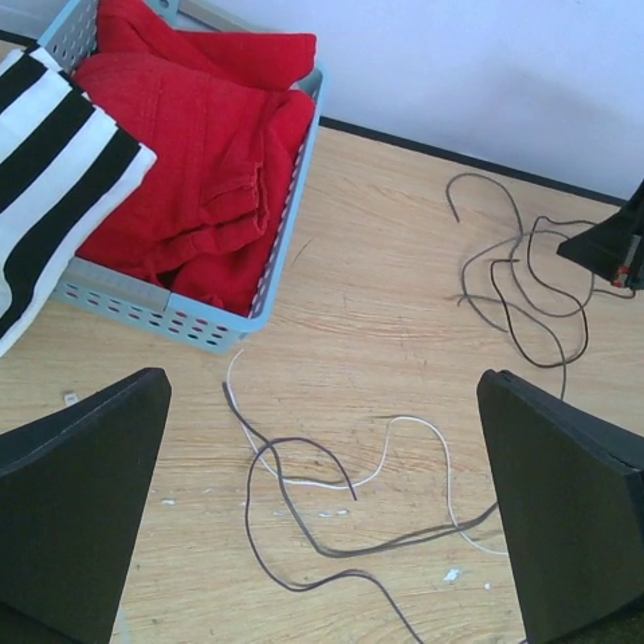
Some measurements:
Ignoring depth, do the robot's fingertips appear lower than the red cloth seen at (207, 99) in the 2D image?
yes
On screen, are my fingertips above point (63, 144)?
no
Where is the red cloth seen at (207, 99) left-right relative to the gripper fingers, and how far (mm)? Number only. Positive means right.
-82
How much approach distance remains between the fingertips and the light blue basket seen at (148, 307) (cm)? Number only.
13.8
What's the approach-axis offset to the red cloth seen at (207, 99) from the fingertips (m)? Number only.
0.338
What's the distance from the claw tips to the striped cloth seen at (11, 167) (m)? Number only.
0.273
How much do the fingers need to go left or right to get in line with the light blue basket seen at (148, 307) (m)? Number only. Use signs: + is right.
-0.098
